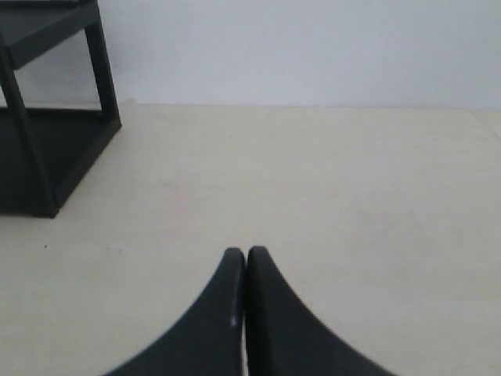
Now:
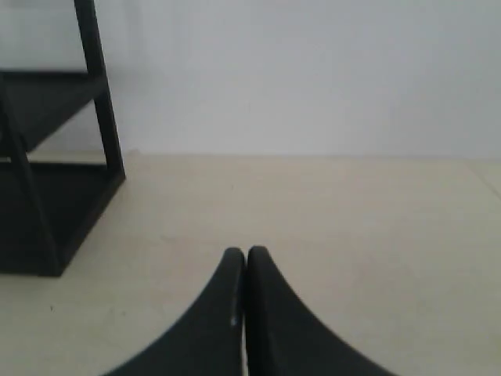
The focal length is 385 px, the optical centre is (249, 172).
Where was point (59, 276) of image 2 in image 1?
[54, 217]
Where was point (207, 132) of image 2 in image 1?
[206, 81]
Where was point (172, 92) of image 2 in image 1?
[169, 36]
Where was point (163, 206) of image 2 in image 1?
[161, 152]
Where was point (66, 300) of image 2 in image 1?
[61, 239]
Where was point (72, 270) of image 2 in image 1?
[67, 211]
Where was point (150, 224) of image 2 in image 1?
[148, 169]
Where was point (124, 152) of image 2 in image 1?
[120, 102]
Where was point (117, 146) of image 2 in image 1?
[112, 91]
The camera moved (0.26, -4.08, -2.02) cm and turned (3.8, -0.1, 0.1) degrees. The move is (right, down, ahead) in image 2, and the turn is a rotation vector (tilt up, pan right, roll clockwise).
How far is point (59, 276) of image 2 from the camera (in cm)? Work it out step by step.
In image 1: (54, 217)
Lens distortion: small
Corrected for the turn = (54, 217) rotated by (-3.8, 0.1, -0.1) degrees = (53, 243)
Disparity in y = 243 − 276 = -33 px
Pixels from centre = 243 − 172 = 71 px
Depth = (focal length × move down − pixels from centre × move ahead) ÷ disparity = (385 × (-4.08) − 71 × (-2.02)) ÷ (-33) = (-1570.8 − (-143.42)) ÷ (-33) = -1427.38 ÷ (-33) = 43.3 cm
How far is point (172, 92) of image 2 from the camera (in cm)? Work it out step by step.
In image 1: (169, 36)
Lens distortion: small
Corrected for the turn = (169, 36) rotated by (-3.8, 0.1, -0.1) degrees = (171, 64)
Disparity in y = 64 − 92 = -28 px
Pixels from centre = 64 − 172 = -108 px
Depth = (focal length × move down − pixels from centre × move ahead) ÷ disparity = (385 × (-4.08) − (-108) × (-2.02)) ÷ (-28) = (-1570.8 − 218.16) ÷ (-28) = -1788.96 ÷ (-28) = 63.9 cm
